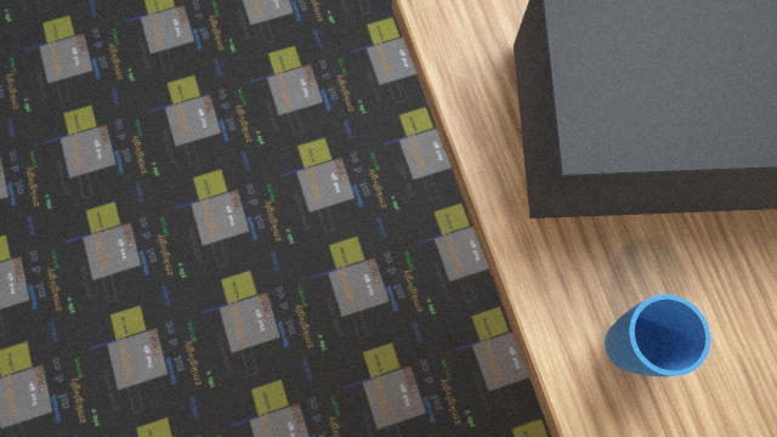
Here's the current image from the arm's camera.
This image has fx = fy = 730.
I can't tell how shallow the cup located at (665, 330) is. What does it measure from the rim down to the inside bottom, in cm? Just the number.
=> 6.3
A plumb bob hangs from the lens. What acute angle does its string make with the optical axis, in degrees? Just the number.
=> 15
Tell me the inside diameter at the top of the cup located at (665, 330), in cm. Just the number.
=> 4.0
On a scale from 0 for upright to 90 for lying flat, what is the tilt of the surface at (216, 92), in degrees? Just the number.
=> 90
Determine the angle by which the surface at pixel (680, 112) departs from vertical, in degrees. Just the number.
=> 90
